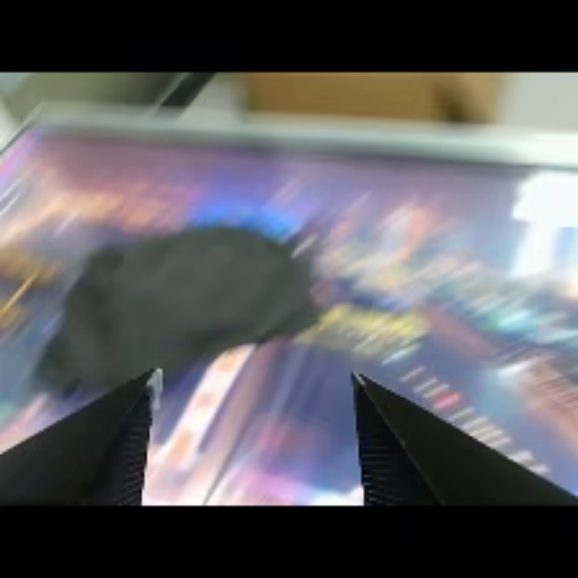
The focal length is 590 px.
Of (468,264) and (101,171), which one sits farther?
(101,171)

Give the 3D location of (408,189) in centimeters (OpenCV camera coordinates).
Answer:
(24.2, -20.1, 90.5)

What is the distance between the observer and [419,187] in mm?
902

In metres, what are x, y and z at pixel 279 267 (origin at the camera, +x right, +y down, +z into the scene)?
(0.042, -0.077, 0.850)

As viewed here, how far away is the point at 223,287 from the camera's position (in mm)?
825

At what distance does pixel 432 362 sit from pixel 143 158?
72.4 centimetres

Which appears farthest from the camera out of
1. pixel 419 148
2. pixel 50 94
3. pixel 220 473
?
pixel 50 94

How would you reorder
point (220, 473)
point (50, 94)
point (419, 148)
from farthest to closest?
point (50, 94) → point (419, 148) → point (220, 473)

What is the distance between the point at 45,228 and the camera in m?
1.086

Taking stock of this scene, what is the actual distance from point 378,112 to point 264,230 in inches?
13.06

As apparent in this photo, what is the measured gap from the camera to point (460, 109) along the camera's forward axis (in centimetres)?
100.9

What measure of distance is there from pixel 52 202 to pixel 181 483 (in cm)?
68.7

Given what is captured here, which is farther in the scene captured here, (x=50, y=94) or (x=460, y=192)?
(x=50, y=94)

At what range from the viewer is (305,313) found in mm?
794

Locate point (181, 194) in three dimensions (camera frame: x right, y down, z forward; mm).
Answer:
(-121, -223, 1044)

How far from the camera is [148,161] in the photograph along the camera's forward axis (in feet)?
3.765

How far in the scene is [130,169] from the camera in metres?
1.147

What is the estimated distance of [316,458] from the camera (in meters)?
0.653

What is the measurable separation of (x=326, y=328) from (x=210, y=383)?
166 millimetres

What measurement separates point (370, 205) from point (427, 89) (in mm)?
252

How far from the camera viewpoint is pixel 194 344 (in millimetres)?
797

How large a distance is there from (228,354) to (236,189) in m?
0.356
